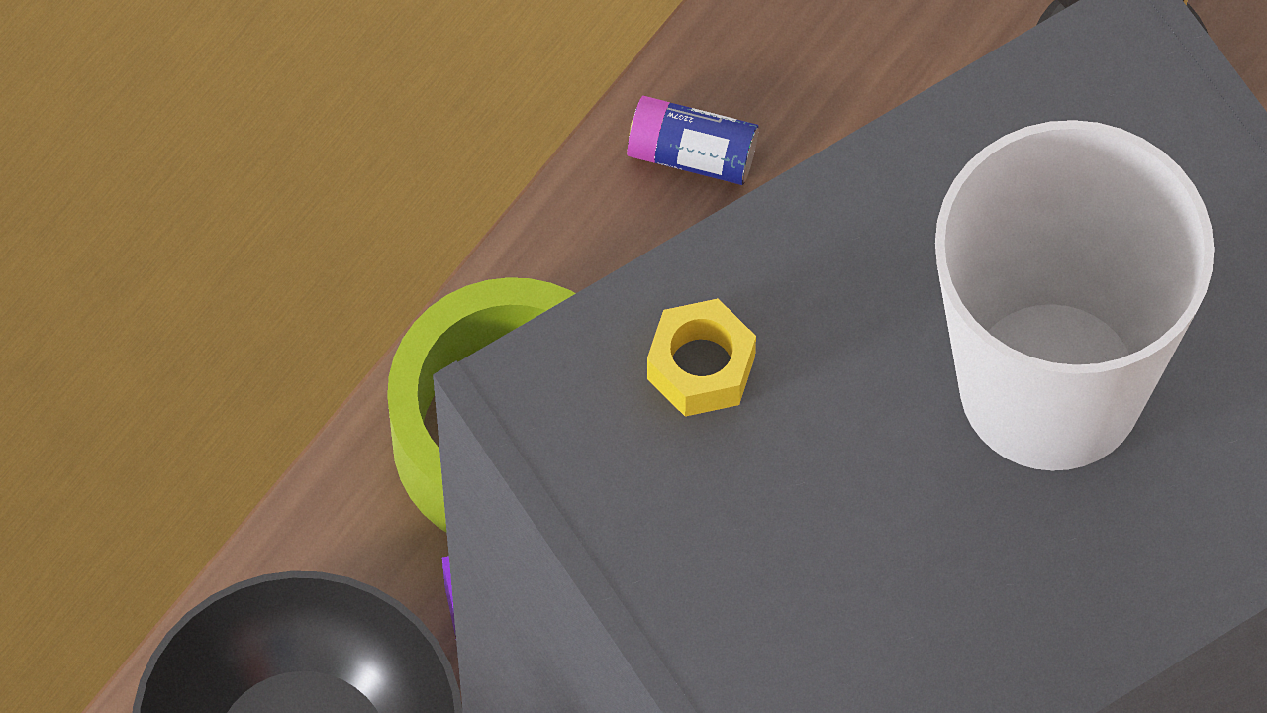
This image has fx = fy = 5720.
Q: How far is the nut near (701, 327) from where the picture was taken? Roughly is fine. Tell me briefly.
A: About 1.9 metres from the camera.
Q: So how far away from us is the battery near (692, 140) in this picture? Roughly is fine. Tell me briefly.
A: I'd estimate 2.4 metres.
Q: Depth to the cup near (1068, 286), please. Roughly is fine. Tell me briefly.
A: I'd estimate 1.9 metres.
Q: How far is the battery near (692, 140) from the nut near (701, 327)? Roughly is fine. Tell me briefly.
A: roughly 0.5 metres
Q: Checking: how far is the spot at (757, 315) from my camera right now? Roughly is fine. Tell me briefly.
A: The spot at (757, 315) sits about 1.9 metres away.
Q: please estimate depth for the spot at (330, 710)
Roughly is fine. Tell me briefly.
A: It's about 2.3 metres away.
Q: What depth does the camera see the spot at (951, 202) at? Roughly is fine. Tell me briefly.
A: That's 1.8 metres.
